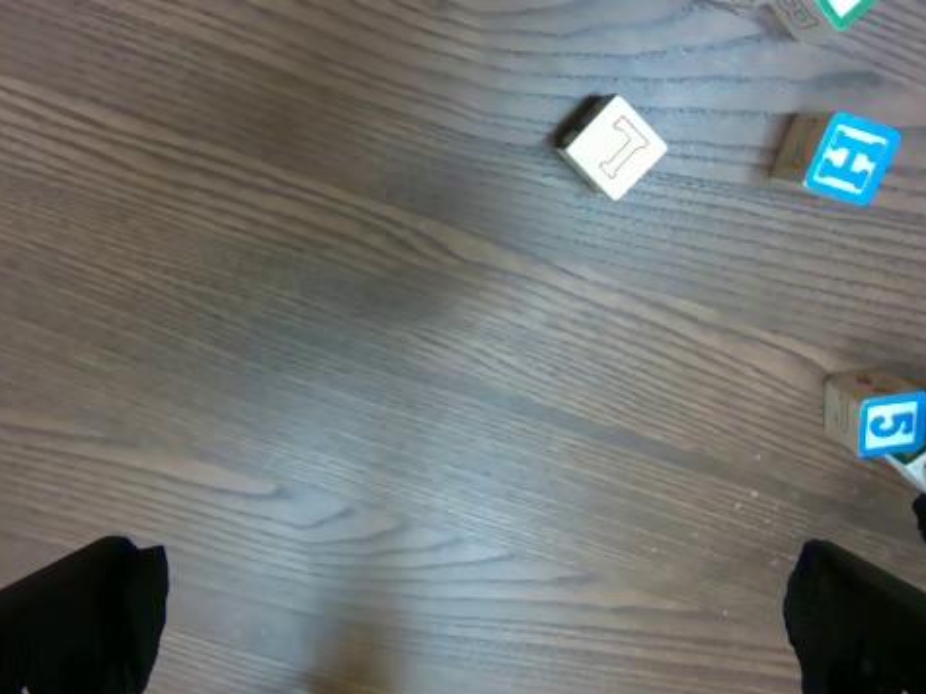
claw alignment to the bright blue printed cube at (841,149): Right 15.7 centimetres / up 3.5 centimetres.
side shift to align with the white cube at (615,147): Right 6.6 centimetres.
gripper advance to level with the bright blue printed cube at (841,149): 19.1 centimetres.
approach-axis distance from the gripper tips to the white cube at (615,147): 19.3 centimetres.
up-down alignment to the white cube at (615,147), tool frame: Up 3.5 centimetres.
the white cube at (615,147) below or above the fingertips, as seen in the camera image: Above.
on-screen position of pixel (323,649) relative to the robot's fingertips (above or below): Below.
